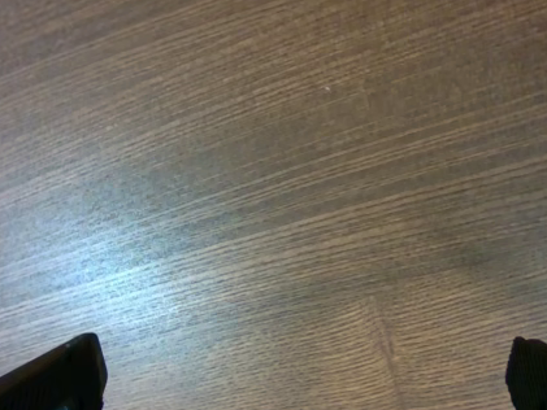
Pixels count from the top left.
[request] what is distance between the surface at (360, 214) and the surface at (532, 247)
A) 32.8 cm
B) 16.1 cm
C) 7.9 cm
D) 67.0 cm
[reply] C)
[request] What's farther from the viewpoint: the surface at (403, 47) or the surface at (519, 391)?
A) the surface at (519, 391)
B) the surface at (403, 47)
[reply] B)
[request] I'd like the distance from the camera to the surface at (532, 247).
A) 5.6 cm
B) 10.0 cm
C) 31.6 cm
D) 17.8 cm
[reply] D)
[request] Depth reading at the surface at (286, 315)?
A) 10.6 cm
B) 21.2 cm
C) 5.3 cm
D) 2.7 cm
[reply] B)
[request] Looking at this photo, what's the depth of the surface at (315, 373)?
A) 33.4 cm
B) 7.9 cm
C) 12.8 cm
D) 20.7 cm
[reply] D)
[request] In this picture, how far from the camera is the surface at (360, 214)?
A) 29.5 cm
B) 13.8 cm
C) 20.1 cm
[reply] C)
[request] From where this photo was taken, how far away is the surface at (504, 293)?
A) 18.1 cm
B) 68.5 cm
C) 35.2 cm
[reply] A)
